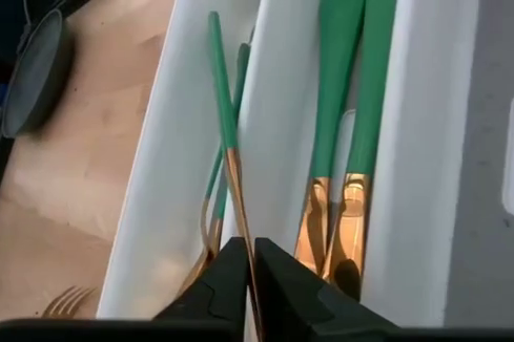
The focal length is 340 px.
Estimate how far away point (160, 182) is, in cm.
17.8
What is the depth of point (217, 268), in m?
0.080
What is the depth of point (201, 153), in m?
0.191
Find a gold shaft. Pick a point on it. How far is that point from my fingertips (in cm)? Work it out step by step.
Where the fingertips would meet: pixel (251, 248), depth ≈ 10.9 cm
Gold shaft: pixel (313, 235), depth ≈ 14.1 cm
Forward = object depth - fingertip depth = 14.1 - 10.9 = 3.2 cm
Right of the fingertips ≈ 2.9 cm
Down from the fingertips ≈ 0.0 cm
Distance = √(forward² + right² + down²) = √(3.2² + 2.9² + 0.0²) = 4.3 cm
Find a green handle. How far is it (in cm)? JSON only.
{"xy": [371, 94], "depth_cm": 13.9}
